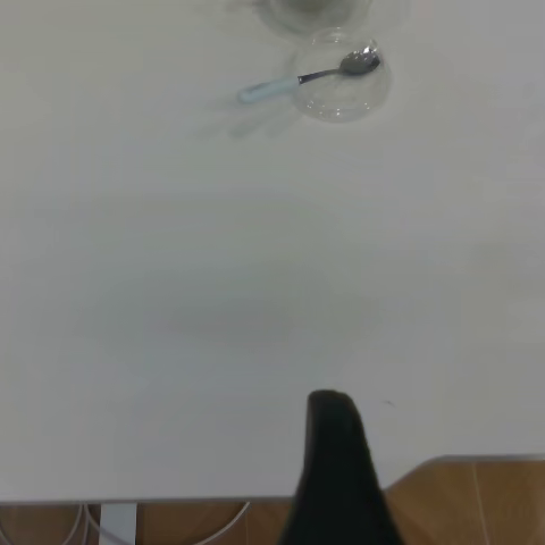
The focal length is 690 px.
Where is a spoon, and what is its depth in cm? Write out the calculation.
Pixel: (363, 61)
Endpoints: (241, 102), (378, 56)
Span in pixels = sqrt((378 - 241)**2 + (102 - 56)**2) = 145 px
Actual span ~ 12.4 cm
Depth = focal length * actual span / span in pixels = 690 * 12.4 / 145 = 59.0 cm
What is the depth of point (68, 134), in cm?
56.7
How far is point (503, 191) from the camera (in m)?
0.54
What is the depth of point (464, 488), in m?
1.13
